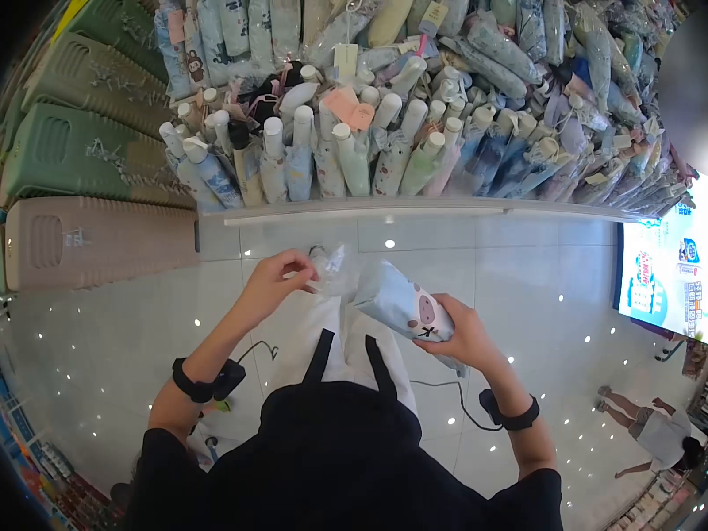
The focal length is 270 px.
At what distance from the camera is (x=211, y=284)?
1428 millimetres

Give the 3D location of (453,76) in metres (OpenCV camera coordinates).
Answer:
(0.175, -0.349, 0.387)

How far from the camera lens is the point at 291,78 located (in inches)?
16.25

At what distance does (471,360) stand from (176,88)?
0.790 m

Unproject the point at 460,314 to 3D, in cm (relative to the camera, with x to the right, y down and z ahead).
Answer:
(13.3, 6.3, 32.2)

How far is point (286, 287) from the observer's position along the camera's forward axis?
1.050 feet

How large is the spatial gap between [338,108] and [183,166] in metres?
0.385

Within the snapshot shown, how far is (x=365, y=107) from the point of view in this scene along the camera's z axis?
0.409m

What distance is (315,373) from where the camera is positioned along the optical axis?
473 millimetres

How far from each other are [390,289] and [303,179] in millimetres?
400

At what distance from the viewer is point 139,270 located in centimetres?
87.2

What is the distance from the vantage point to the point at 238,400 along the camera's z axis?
1.386m

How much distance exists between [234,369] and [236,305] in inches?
4.05

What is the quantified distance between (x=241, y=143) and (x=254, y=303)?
339 millimetres

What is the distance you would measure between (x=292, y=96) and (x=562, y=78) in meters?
0.575

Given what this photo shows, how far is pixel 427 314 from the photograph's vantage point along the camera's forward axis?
0.303 m

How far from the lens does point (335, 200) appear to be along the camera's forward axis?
0.679 m

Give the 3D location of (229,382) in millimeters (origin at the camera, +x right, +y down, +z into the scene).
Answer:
(-178, 163, 331)
